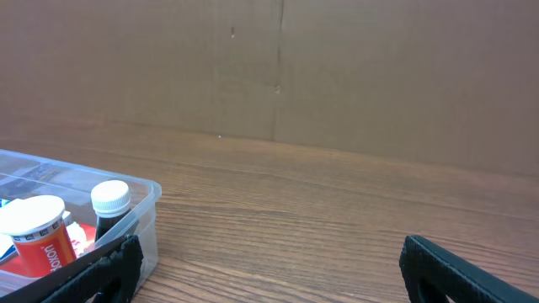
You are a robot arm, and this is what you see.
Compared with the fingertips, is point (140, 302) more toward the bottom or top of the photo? Bottom
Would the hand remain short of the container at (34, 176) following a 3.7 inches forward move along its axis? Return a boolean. True
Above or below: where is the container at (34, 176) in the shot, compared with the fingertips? Above
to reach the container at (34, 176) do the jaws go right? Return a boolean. False
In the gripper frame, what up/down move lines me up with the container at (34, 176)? 3.7 inches down
